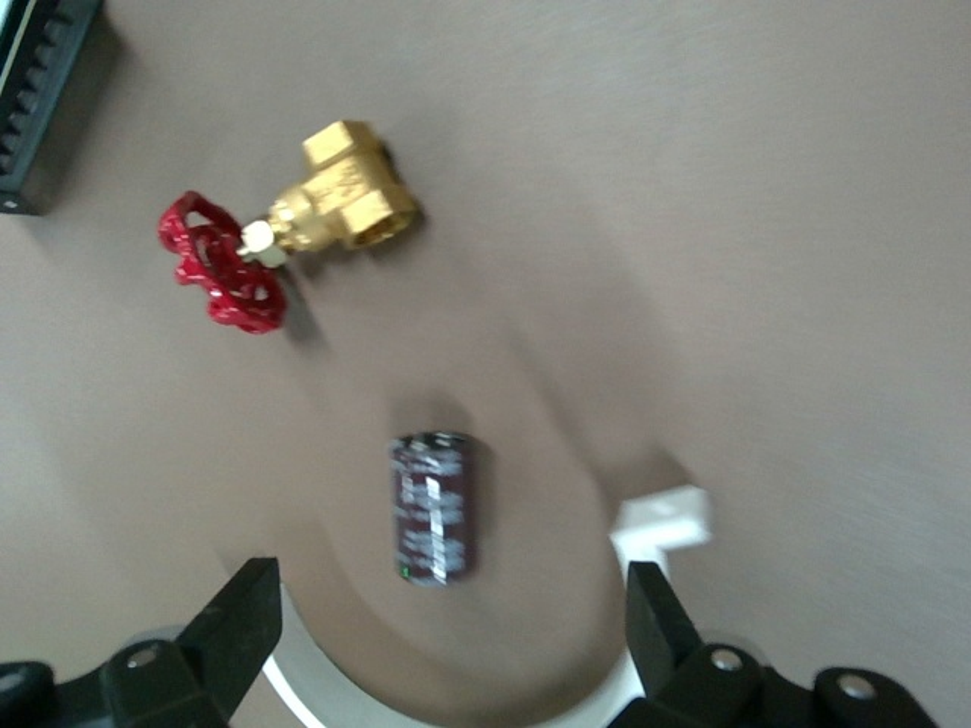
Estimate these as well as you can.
The photo shows the dark capacitor, relative to the red handwheel, on the right.
Vertical direction in the photo, the dark capacitor to the red handwheel: up.
